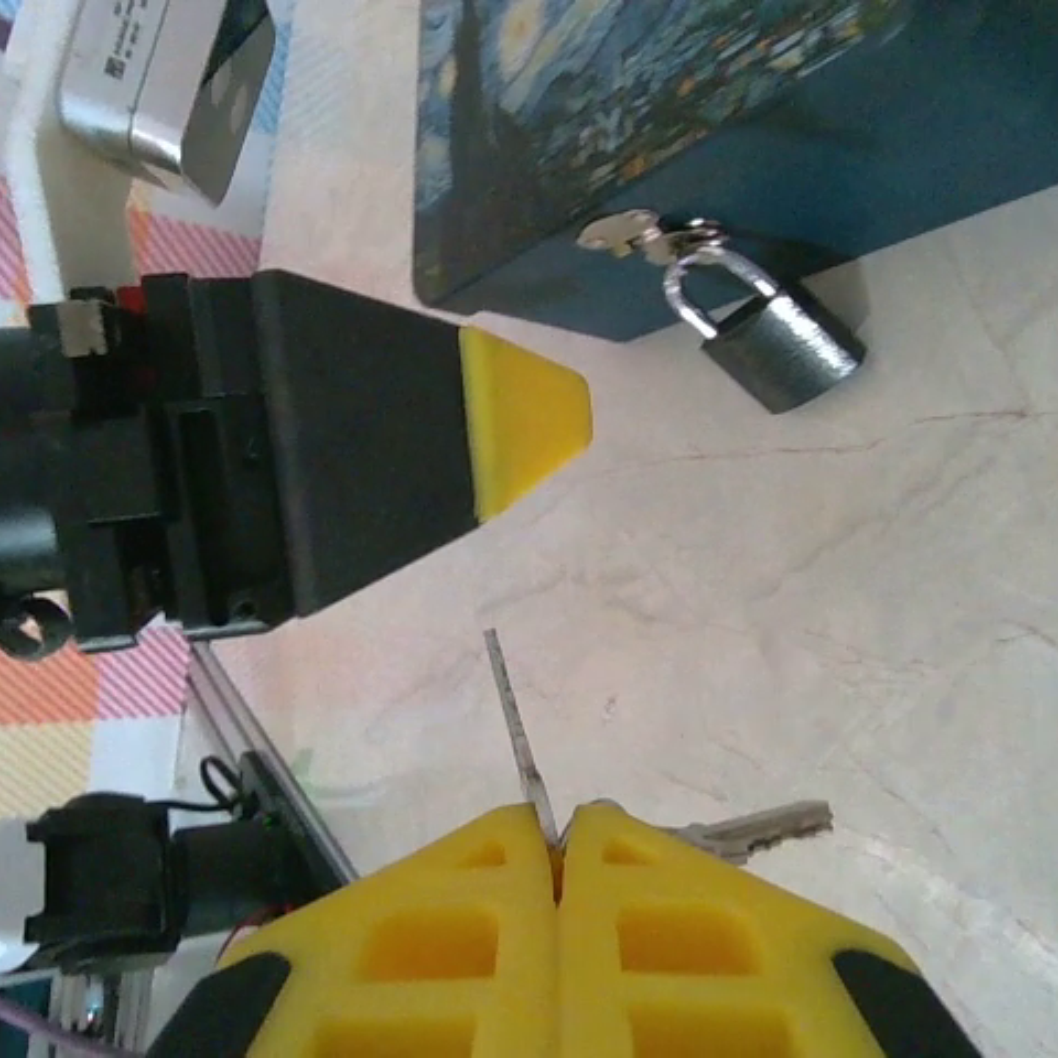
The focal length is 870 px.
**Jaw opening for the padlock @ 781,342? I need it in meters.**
0.026 meters

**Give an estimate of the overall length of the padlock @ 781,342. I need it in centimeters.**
4.9 centimeters

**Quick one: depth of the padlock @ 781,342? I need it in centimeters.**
21.2 centimeters

